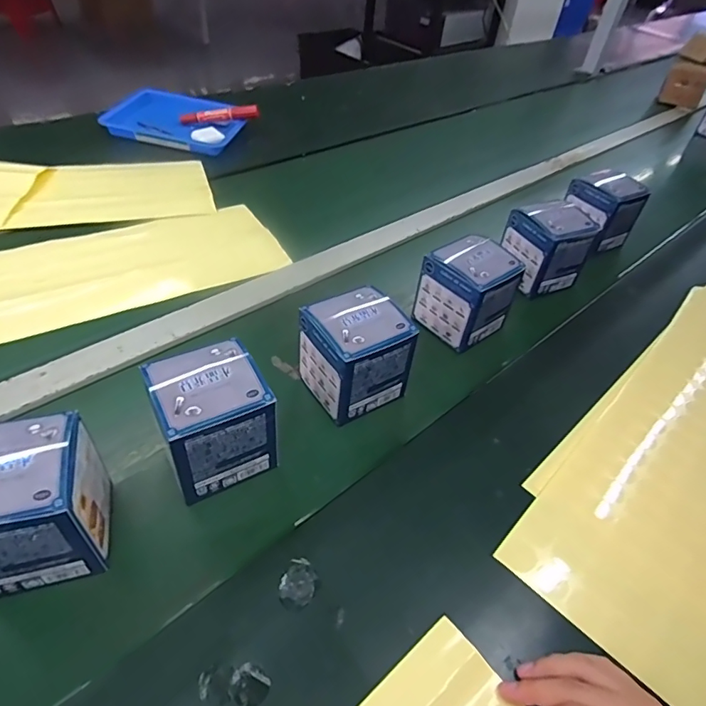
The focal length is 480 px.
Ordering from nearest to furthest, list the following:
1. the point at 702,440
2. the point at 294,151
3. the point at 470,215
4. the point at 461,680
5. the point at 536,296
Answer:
the point at 461,680
the point at 702,440
the point at 536,296
the point at 470,215
the point at 294,151

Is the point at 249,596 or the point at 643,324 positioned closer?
the point at 249,596

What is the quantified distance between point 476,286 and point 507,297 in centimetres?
7.4

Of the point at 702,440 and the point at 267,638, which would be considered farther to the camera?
the point at 702,440

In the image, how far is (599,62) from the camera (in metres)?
1.42

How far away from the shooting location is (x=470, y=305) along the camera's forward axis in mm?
511

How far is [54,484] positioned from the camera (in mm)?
298

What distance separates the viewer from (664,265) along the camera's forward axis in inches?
28.61

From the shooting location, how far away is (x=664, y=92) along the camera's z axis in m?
1.38

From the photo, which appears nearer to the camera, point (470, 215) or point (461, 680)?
point (461, 680)

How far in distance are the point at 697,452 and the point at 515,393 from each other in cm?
20.3

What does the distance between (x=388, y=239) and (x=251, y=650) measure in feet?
1.80

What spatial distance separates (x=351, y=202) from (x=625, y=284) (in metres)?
0.54

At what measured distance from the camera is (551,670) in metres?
0.31

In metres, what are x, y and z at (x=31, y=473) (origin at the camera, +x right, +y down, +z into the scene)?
(-0.200, 0.075, 0.301)

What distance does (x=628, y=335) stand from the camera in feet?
2.29

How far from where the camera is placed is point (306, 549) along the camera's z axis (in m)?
0.38

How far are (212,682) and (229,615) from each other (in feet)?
0.13

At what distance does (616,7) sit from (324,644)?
65.88 inches

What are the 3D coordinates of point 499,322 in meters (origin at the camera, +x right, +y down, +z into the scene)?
(0.176, -0.037, 0.580)

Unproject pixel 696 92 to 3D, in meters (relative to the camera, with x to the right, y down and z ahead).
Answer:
(0.922, -0.700, 1.295)

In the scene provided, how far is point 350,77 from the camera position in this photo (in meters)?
1.09

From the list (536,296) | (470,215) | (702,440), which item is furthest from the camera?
(470,215)
